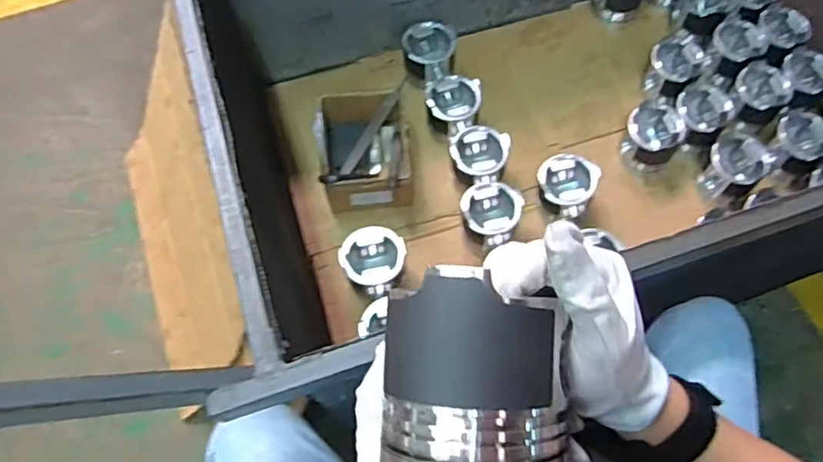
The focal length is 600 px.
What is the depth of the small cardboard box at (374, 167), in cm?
108.0
